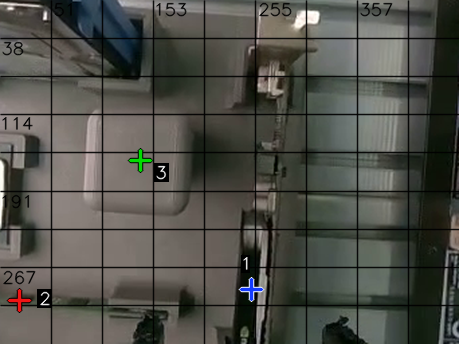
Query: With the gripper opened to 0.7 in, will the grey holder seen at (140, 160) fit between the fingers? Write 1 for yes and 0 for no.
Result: 0
